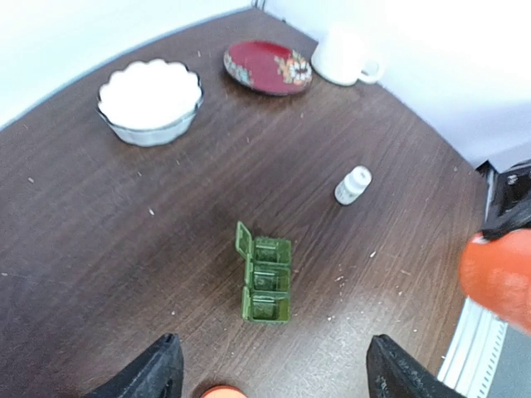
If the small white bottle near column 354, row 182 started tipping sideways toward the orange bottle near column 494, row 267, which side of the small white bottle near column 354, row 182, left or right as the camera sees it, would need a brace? Right
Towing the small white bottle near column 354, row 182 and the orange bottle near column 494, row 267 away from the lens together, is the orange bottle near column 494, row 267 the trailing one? Yes
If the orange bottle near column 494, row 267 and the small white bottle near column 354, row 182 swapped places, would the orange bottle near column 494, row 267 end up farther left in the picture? Yes
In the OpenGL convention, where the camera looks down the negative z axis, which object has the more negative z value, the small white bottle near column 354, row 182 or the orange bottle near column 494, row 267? The small white bottle
